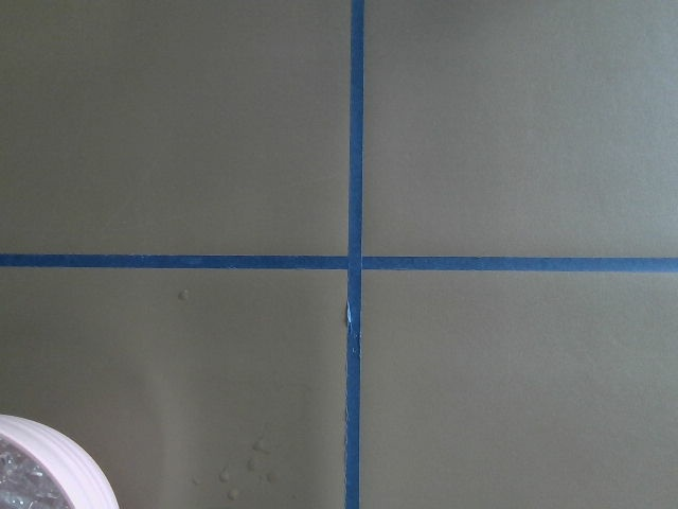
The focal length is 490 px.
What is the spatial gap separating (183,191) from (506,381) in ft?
0.917

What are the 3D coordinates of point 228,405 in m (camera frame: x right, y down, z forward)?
(-0.083, 0.113, 0.362)

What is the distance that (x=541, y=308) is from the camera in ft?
1.171

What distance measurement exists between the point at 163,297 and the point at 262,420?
118mm

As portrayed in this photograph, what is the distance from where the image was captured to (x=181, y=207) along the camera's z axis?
0.376 meters

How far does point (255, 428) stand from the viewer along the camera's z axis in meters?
0.359

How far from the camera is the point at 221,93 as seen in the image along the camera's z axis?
1.252 feet

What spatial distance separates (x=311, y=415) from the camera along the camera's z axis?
35.8 centimetres

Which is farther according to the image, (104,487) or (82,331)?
(82,331)

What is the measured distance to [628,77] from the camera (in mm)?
367

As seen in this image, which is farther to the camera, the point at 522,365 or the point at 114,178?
the point at 114,178

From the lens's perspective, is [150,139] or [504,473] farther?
[150,139]

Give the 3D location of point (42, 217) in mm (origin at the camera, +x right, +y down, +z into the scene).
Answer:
(-231, -27, 381)

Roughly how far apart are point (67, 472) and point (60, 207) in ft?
0.656

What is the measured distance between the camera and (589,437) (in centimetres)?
34.8

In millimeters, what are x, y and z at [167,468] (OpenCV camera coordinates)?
(-127, 158, 360)

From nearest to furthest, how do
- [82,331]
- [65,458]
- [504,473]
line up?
[65,458] < [504,473] < [82,331]

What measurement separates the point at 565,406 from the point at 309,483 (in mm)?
192

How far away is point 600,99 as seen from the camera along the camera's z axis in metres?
0.367

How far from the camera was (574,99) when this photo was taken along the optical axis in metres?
0.368

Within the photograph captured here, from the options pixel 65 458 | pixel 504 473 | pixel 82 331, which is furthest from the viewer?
pixel 82 331

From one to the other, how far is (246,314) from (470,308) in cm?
16.6

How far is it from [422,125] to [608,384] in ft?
0.761
